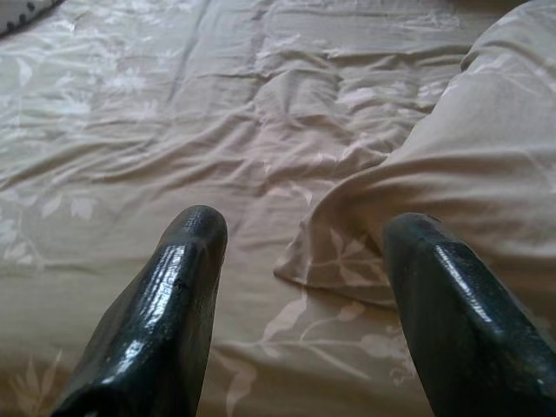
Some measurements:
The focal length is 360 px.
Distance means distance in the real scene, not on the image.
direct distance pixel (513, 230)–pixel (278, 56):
56.1 centimetres
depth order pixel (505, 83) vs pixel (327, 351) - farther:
pixel (505, 83)
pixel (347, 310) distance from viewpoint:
36.1 centimetres
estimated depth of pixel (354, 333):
34.8 centimetres
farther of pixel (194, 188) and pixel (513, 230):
pixel (194, 188)
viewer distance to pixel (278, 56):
70.2 centimetres
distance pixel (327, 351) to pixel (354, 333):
3.3 centimetres
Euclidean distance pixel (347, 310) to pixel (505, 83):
35.4 centimetres
